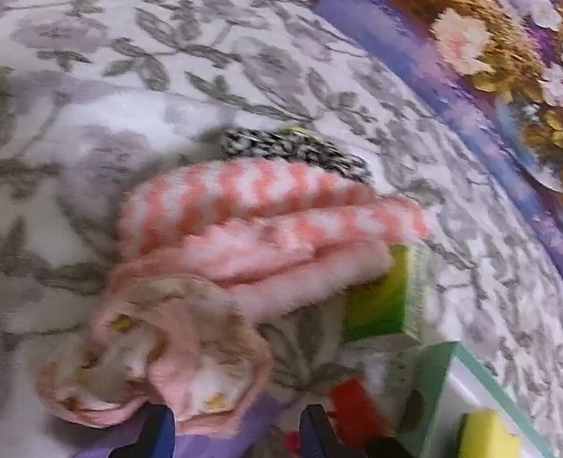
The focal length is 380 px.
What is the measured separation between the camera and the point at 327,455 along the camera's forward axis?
83 millimetres

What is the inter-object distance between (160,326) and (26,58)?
0.21 m

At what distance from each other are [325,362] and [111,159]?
0.548ft

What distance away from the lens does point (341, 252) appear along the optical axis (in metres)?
0.19

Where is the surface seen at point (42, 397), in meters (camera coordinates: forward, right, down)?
(0.114, -0.093, 0.062)

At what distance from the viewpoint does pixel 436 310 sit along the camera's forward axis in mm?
278

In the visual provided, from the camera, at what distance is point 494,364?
0.30m

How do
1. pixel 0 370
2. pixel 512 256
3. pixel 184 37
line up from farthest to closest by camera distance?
pixel 512 256
pixel 184 37
pixel 0 370

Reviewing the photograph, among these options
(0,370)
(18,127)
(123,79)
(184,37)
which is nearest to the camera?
(0,370)

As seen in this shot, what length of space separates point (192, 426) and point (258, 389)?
33mm

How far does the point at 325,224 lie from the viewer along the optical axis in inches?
6.97

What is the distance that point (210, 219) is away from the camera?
0.18 m

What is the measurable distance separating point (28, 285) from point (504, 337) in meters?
0.40

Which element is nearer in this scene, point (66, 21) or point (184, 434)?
point (184, 434)

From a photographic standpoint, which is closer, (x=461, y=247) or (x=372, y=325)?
(x=372, y=325)

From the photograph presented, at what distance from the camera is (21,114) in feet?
0.58

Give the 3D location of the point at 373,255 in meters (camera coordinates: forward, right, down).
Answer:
(0.200, 0.049, 0.013)

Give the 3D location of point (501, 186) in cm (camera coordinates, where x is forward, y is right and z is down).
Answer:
(46.1, 30.2, -7.5)

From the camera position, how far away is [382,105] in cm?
36.6

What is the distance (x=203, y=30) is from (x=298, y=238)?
219 millimetres

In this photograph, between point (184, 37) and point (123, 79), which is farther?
point (184, 37)

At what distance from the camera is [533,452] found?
283mm

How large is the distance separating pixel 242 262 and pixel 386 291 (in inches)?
3.44
